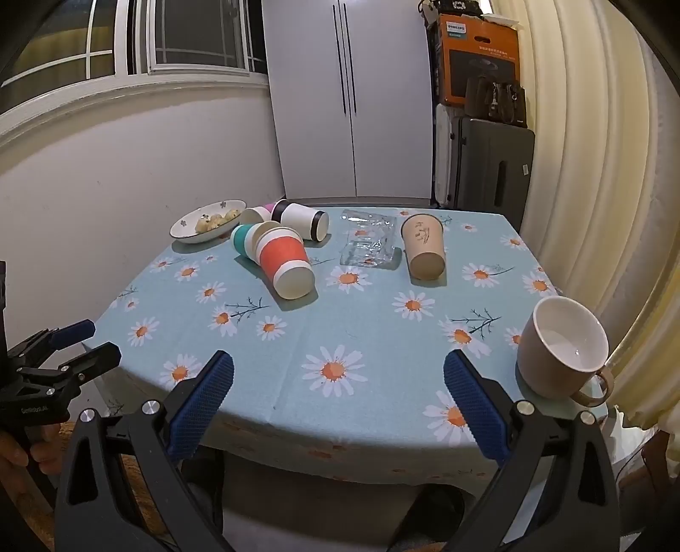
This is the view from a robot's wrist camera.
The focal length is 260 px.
Prompt: Please estimate how far pixel (230,428) lies from pixel (212,435). Use cm. Roughly is fine.
Response: 11

Prompt: Please estimate how far pixel (320,292) lies from pixel (400,458). Use cm. Roughly is fine.
Response: 24

Prompt: Please estimate how far pixel (265,73) lies from pixel (164,441). Use cm. Roughly is fine.
Response: 191

Prompt: Need depth of pixel (212,435) from the camera. Use cm. Roughly is fine.
Response: 31

Prompt: distance from camera to pixel (320,292)? Use cm. Roughly is fine.
Response: 36

Prompt: From the camera's point of view, is pixel (230,428) or pixel (400,458) farther away?
Response: pixel (230,428)

Prompt: Is it pixel (265,73) or pixel (164,441) that's closer to the camera?
Response: pixel (164,441)

Prompt: Camera-to-pixel (491,250) range? Use cm. Roughly is fine.
Response: 41

